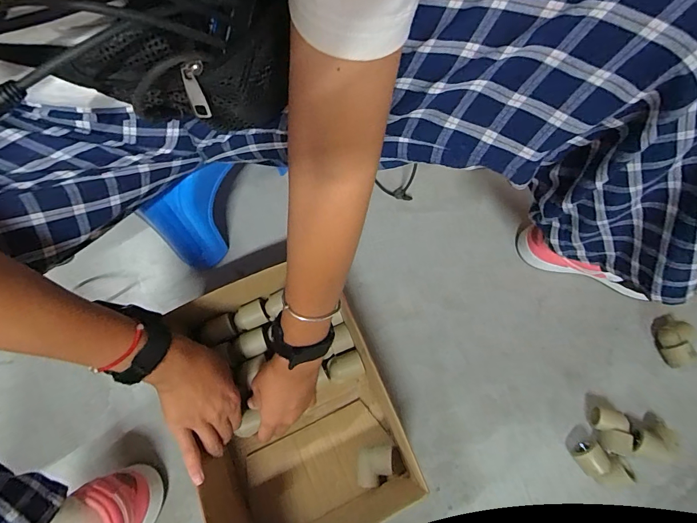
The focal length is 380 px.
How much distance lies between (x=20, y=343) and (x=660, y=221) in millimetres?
568

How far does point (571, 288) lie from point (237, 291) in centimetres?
50.9

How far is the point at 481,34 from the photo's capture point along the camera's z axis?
0.824 ft

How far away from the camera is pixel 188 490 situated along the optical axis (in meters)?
0.49

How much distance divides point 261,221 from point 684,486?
717mm

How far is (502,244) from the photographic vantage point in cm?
62.6

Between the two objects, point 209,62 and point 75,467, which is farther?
point 75,467

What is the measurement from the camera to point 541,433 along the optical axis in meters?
0.54

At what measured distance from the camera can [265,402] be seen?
1.411ft

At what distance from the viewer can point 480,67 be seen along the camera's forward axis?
25.9 centimetres

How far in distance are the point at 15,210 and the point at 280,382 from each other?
278 millimetres

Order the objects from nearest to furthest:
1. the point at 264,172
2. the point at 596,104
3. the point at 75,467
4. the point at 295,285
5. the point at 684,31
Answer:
the point at 684,31 < the point at 596,104 < the point at 295,285 < the point at 75,467 < the point at 264,172

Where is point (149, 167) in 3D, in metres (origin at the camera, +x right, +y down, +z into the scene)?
(-0.186, -0.089, 0.357)

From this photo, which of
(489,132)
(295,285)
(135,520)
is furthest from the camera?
(135,520)

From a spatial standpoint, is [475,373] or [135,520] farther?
[475,373]

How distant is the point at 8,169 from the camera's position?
28.5cm

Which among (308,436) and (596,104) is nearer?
(596,104)

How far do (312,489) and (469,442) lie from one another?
22.0cm

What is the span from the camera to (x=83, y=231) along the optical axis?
34.4cm

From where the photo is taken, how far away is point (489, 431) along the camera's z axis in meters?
0.53

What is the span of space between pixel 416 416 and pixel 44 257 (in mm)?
476

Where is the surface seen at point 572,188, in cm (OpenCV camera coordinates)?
(19.8, -6.4, 33.7)

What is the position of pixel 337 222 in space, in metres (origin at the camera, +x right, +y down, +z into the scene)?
(-0.008, -0.029, 0.279)
